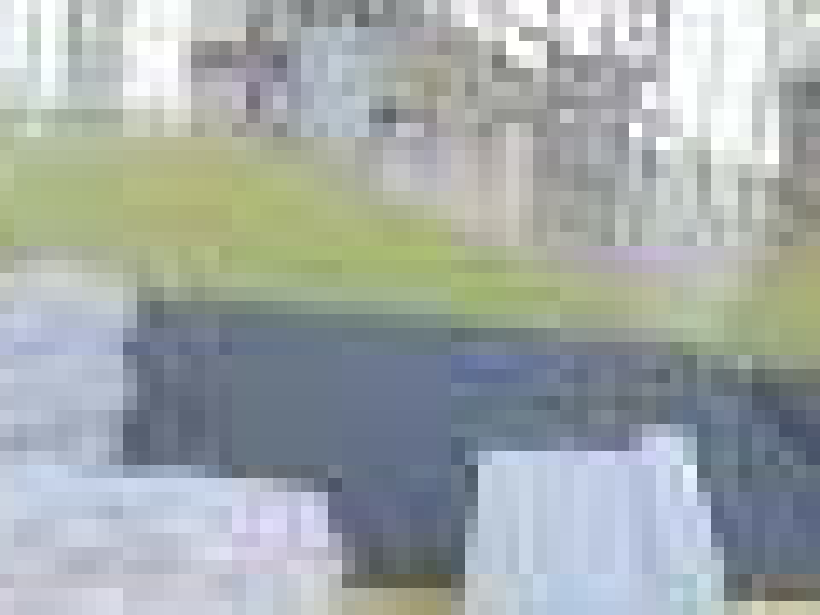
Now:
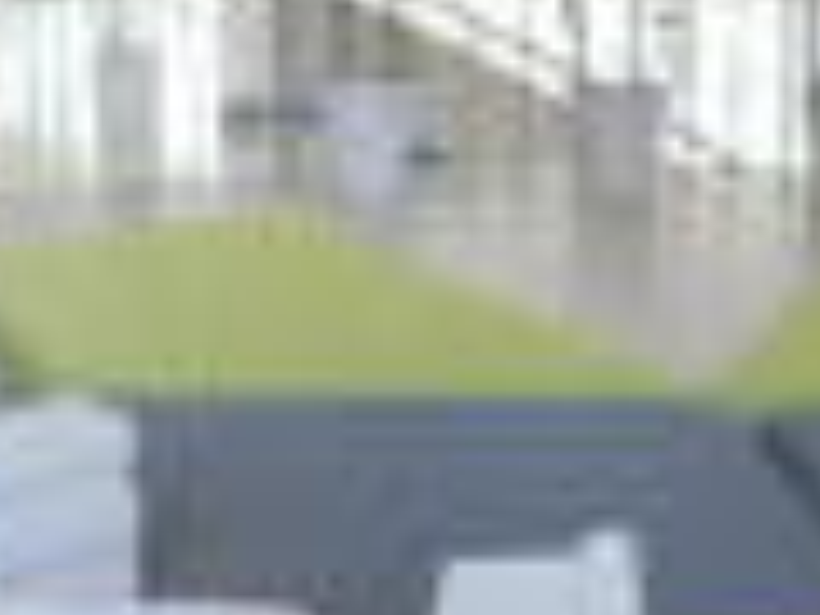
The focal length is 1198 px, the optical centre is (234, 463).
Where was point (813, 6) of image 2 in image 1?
[796, 5]
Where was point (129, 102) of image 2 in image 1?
[97, 33]
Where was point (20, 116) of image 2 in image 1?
out of view
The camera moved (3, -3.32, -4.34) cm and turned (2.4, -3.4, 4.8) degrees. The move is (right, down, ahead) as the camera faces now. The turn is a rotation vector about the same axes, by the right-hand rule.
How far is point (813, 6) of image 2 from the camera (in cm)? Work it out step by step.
In image 1: (796, 5)
Lens distortion: too large to triangulate
Depth by eye: about 429.1 cm
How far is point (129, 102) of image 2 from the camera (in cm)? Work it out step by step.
In image 1: (97, 33)
Lens distortion: too large to triangulate
Depth by eye: about 551.4 cm
